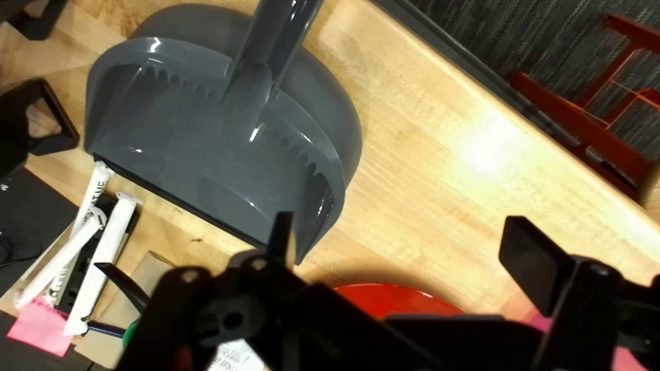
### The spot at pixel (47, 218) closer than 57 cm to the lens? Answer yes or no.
Yes.

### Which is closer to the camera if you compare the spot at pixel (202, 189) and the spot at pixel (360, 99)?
The spot at pixel (360, 99).

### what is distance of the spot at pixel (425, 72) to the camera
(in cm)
About 29.8 cm.

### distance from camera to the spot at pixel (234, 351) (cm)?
About 36.1 cm.

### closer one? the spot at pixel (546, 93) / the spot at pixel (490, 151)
The spot at pixel (490, 151).

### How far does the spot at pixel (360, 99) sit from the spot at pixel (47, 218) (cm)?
About 35.3 cm.

